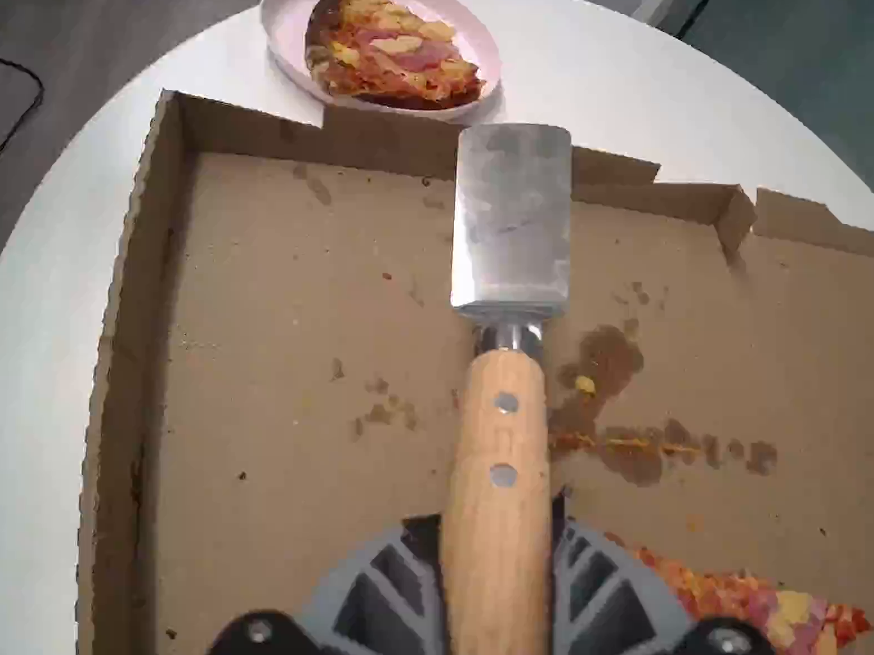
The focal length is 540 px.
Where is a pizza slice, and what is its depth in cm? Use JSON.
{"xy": [372, 52], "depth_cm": 36.7}
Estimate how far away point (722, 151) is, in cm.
52.1
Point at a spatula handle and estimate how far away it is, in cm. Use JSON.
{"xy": [496, 529], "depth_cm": 9.9}
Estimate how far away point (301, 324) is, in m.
0.285
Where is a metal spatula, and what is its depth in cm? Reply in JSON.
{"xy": [516, 167], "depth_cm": 19.9}
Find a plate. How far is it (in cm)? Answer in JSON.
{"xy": [287, 2], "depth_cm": 39.1}
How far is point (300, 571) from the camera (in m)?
0.235
